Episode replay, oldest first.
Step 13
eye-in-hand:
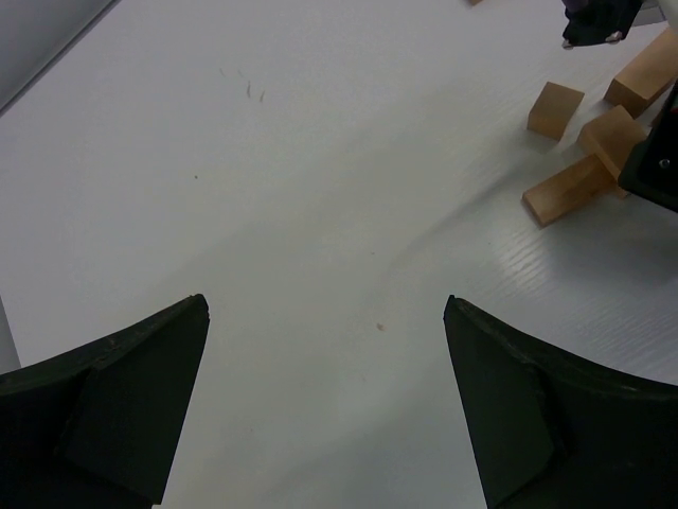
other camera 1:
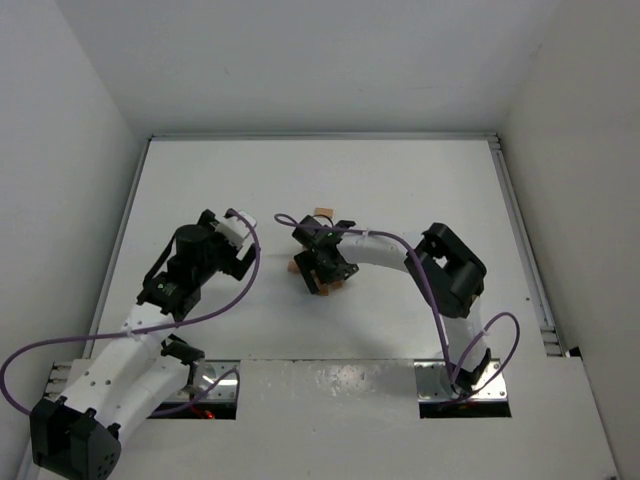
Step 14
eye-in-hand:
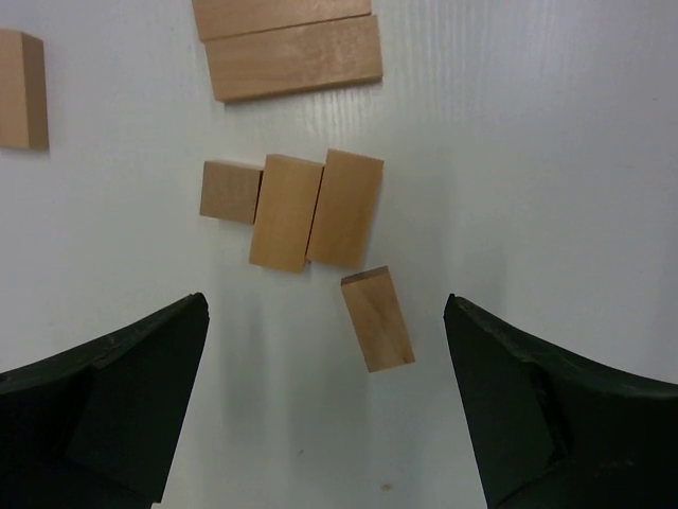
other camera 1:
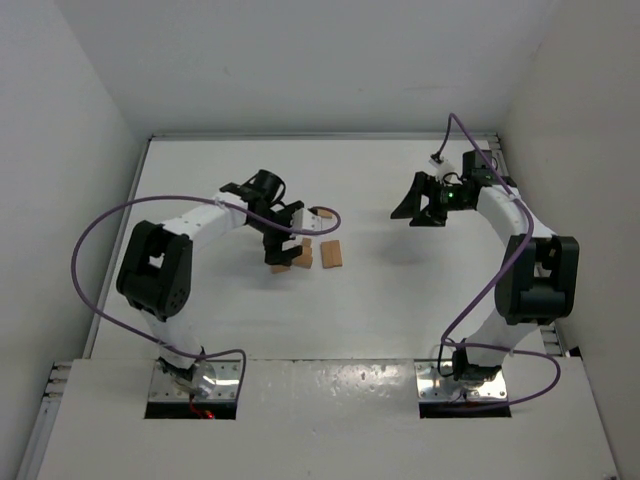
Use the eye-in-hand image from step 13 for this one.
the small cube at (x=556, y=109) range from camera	0.264 meters
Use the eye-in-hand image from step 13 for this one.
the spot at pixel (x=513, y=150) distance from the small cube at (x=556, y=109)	0.038 meters
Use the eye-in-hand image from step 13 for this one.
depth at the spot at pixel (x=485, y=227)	0.290 meters
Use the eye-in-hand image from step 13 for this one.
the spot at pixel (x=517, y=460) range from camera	0.089 meters
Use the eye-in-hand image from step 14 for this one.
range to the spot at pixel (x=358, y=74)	0.178 meters
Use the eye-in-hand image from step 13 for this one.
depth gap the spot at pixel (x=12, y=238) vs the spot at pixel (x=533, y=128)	0.169 meters
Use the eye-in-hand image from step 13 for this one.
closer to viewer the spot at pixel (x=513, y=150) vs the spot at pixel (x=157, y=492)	the spot at pixel (x=157, y=492)
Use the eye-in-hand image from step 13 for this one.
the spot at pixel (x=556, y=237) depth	0.274 meters
